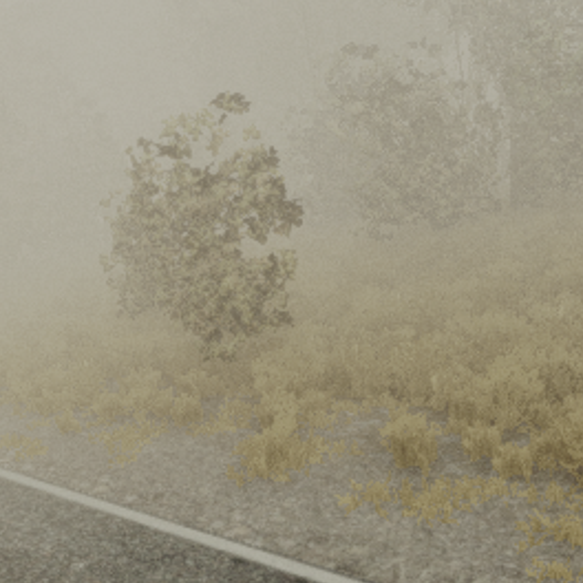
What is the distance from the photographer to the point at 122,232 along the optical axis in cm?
1320

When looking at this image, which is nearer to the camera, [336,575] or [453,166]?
[336,575]

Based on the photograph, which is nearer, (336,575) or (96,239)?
(336,575)

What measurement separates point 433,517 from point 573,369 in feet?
12.3

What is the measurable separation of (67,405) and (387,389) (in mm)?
4727

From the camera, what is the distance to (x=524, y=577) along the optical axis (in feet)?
17.3

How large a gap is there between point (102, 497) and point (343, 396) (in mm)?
3883

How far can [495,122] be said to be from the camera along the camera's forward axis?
19524 millimetres

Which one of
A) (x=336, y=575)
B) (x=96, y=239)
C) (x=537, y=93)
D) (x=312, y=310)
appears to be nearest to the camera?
(x=336, y=575)

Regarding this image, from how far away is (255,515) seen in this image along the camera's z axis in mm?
6495

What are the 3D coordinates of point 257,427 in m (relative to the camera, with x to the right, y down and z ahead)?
(-0.44, 1.69, 8.67)

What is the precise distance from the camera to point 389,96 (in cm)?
1695

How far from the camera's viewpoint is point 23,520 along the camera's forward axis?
21.1ft

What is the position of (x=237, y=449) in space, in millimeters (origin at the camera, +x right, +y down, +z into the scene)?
(-618, 1803, 7905)

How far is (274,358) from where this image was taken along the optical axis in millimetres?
10295

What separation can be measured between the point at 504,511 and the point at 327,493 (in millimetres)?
1517

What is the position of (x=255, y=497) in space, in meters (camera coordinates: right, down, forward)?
(-0.36, 2.05, 6.84)

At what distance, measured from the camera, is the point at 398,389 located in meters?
9.67

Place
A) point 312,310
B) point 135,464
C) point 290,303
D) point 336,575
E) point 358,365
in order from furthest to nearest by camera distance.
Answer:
point 290,303
point 312,310
point 358,365
point 135,464
point 336,575

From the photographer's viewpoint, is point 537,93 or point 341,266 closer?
point 341,266

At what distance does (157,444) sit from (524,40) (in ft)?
39.1

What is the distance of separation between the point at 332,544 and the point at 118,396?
15.4ft

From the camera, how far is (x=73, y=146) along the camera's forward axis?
29.3 m
